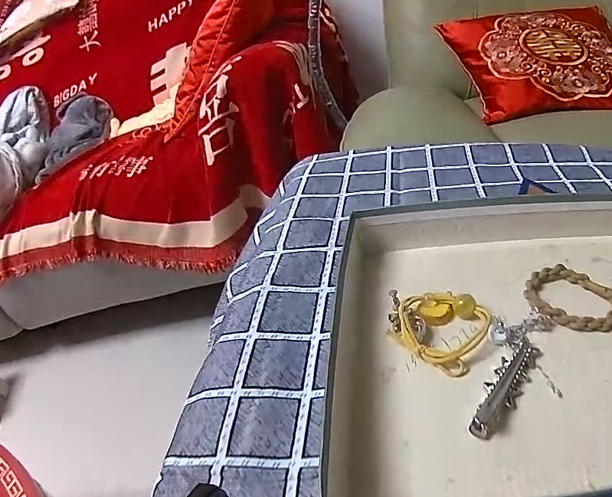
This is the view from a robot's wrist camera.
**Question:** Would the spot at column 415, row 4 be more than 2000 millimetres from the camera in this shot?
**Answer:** no

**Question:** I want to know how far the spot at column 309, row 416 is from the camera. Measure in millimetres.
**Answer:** 229 millimetres

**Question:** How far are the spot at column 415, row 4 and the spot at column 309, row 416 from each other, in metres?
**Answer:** 1.132 metres

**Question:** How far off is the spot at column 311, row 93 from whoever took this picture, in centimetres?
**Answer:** 85.3 centimetres

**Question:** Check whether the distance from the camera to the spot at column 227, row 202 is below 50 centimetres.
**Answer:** no

